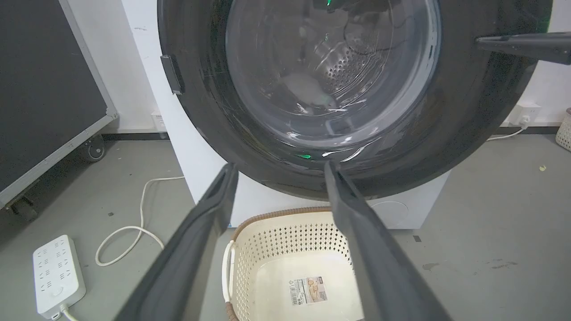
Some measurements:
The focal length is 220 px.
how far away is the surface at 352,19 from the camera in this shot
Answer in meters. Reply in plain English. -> I'd say 0.345 m.
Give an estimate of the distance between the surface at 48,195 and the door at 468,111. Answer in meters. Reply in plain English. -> The distance is about 1.361 m.
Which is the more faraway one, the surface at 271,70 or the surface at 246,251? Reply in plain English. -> The surface at 246,251 is more distant.
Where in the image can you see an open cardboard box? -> This image doesn't seem to have an open cardboard box in it.
